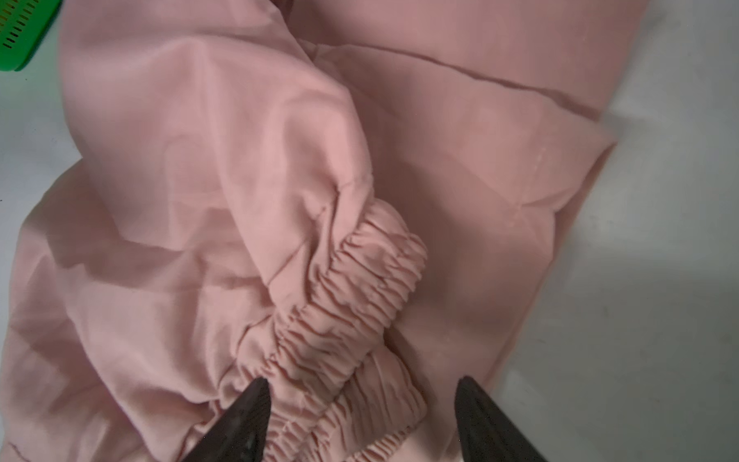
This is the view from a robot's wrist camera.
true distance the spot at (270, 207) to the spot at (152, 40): 82 millimetres
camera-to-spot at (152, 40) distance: 106 millimetres
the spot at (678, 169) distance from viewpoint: 108 millimetres
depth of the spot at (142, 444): 112 millimetres
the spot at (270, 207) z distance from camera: 92 millimetres
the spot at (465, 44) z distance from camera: 136 millimetres
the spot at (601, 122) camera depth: 117 millimetres
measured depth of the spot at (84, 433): 116 millimetres
